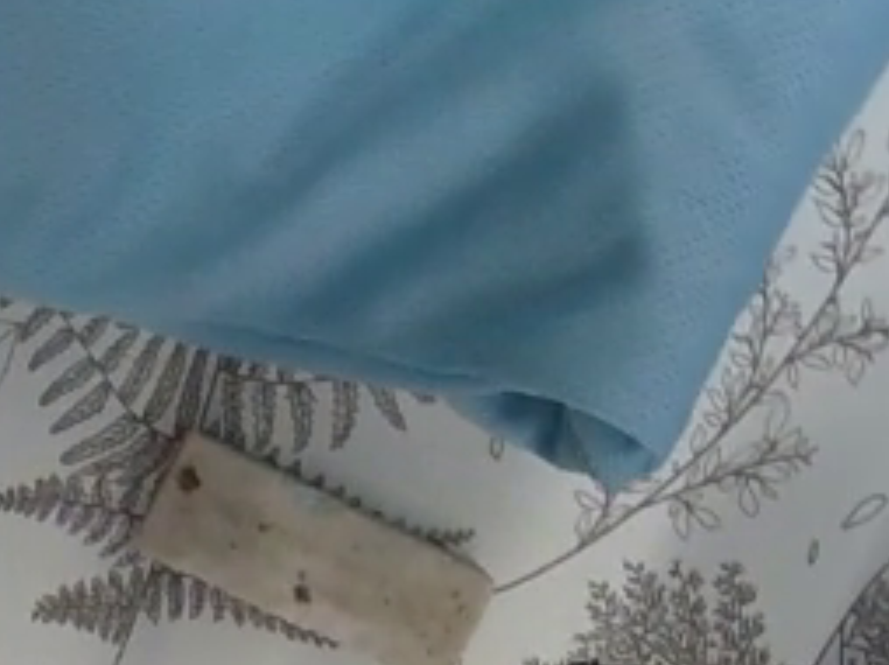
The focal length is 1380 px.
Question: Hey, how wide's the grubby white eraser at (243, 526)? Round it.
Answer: 2 centimeters.

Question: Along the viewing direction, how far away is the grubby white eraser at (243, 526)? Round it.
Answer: 21 centimeters.

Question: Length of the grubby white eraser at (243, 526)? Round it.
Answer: 5 centimeters.

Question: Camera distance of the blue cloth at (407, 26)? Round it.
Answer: 19 centimeters.

